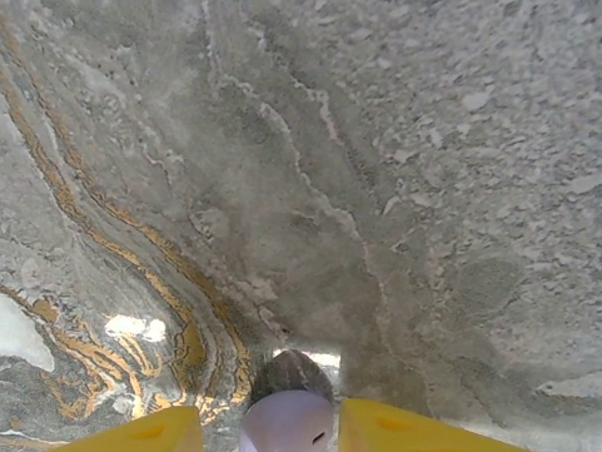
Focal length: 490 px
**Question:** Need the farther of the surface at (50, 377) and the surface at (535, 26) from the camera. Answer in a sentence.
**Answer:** That's the surface at (50, 377).

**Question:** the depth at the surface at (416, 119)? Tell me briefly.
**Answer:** About 8.1 cm from the camera.

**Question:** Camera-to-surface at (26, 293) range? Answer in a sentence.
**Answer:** The surface at (26, 293) sits about 9.6 cm away.

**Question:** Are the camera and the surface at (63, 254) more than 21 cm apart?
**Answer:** no

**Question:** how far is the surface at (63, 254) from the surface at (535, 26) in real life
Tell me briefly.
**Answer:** Around 9.0 cm.

